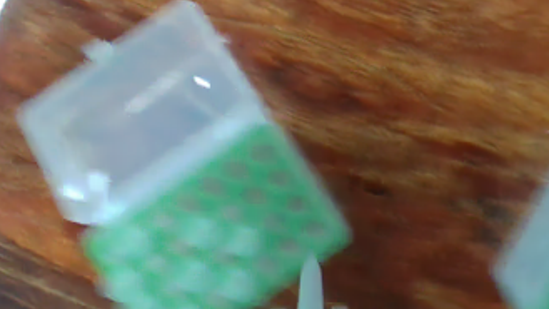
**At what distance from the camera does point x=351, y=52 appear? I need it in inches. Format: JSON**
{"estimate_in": 21.7}

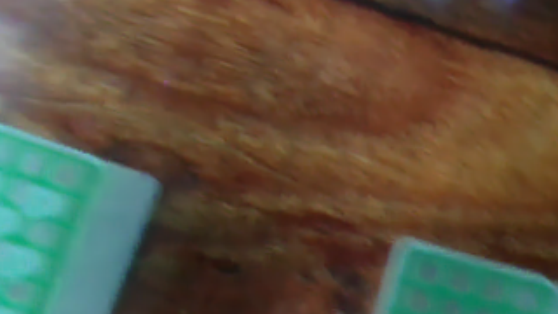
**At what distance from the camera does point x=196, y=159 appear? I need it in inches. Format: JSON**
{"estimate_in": 22.3}

